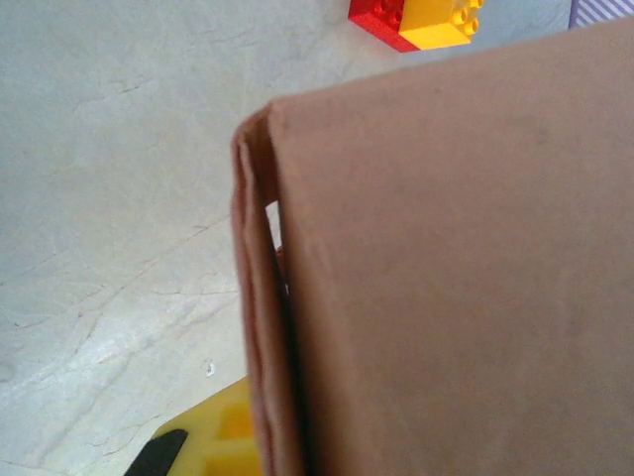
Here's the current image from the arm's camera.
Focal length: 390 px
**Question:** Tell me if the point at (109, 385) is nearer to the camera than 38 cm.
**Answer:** yes

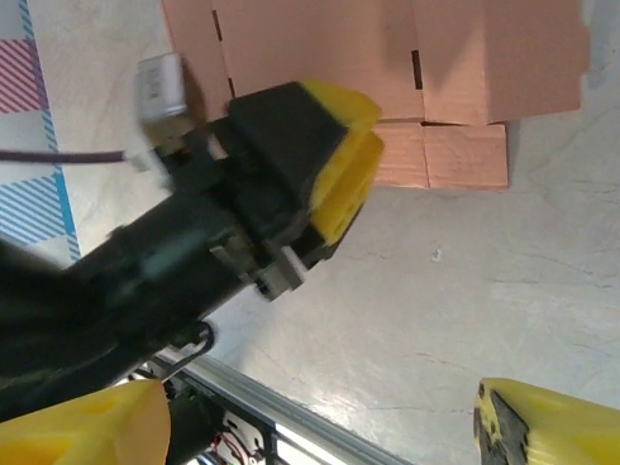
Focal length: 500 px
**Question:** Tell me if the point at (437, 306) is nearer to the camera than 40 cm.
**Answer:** yes

